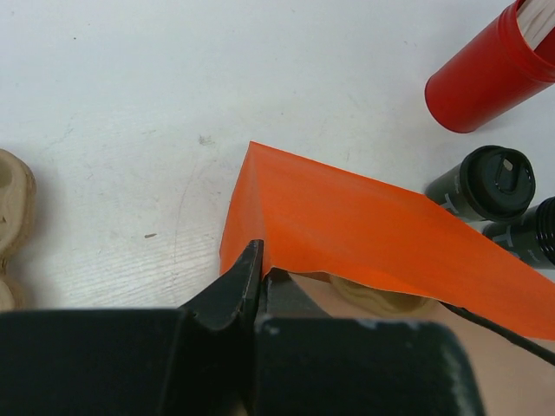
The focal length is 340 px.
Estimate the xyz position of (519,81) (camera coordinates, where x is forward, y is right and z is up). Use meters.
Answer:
(0.388, 0.280, 0.150)

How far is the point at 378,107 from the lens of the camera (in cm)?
48.2

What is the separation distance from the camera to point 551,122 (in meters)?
0.554

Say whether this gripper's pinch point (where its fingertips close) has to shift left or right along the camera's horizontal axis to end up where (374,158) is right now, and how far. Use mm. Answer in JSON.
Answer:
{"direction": "right", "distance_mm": 138}

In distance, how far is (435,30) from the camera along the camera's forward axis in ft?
1.777

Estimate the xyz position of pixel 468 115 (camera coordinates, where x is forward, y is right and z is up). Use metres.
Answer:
(0.462, 0.264, 0.132)

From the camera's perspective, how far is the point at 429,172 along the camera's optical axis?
47.6cm

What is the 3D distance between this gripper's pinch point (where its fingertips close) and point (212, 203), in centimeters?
25.8

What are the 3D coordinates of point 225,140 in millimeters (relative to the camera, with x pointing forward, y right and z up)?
(418, -62, 87)

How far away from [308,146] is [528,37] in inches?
11.47

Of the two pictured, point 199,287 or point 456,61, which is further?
point 456,61

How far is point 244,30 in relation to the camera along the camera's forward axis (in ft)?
1.507

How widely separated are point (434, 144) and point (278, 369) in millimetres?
525

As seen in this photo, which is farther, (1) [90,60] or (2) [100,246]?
(1) [90,60]

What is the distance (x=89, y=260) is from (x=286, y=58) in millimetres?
352

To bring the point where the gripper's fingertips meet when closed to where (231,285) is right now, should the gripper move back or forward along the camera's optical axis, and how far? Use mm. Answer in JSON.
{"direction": "back", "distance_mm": 55}

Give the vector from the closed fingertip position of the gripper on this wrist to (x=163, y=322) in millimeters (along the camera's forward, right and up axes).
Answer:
(-116, -6, 6)

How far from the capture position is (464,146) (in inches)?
19.71

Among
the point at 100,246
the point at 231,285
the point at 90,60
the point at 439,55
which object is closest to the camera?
the point at 231,285

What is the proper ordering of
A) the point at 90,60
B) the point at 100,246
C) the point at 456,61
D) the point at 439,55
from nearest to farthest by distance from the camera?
the point at 100,246
the point at 90,60
the point at 456,61
the point at 439,55

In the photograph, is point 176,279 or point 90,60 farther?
point 90,60

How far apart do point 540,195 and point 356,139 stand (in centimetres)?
30.8

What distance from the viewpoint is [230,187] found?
40.6 cm

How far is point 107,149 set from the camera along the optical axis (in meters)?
0.383

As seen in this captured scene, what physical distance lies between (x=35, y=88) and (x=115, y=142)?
10.7 centimetres

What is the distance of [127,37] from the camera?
41.8cm

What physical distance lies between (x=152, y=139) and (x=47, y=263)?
0.173 metres
